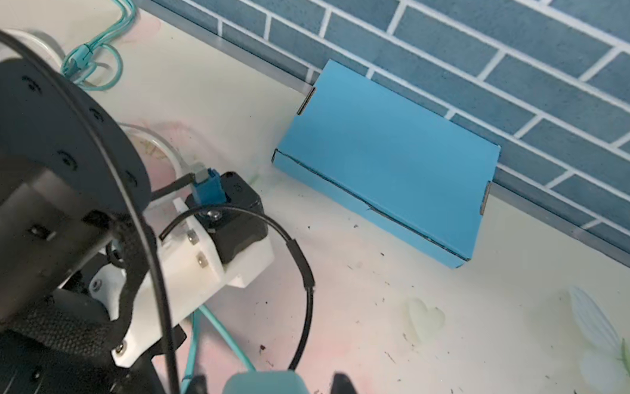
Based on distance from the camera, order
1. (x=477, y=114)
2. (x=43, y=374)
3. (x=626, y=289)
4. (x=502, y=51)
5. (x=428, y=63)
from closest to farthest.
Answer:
(x=43, y=374)
(x=502, y=51)
(x=428, y=63)
(x=477, y=114)
(x=626, y=289)

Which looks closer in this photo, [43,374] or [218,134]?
[43,374]

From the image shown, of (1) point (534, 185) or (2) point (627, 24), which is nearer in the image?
(2) point (627, 24)

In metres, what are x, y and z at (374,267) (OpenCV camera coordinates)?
(0.053, 0.060, 0.394)

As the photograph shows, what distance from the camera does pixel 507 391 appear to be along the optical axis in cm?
38.1

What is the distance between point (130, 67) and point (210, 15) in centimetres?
11.7

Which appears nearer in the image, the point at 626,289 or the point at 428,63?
the point at 428,63

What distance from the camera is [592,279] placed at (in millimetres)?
448

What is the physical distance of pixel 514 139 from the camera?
1.402 ft

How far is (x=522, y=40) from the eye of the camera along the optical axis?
0.344 m

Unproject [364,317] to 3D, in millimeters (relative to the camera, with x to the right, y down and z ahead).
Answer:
(40, 97, 373)

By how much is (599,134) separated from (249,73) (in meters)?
0.335

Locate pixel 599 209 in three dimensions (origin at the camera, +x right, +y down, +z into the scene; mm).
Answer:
(281, 8, 451)

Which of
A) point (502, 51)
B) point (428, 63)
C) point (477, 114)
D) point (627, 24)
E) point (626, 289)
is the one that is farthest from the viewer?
point (626, 289)

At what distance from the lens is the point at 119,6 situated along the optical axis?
0.442 meters

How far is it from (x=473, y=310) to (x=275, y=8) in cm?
33.9

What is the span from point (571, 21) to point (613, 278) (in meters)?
0.260

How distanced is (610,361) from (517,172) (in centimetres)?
17.6

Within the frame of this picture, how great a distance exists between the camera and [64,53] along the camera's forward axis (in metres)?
0.401

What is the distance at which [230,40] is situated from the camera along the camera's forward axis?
1.572ft

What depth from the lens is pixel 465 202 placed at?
410 millimetres

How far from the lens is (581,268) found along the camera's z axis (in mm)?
450

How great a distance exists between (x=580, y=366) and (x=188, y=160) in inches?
15.71
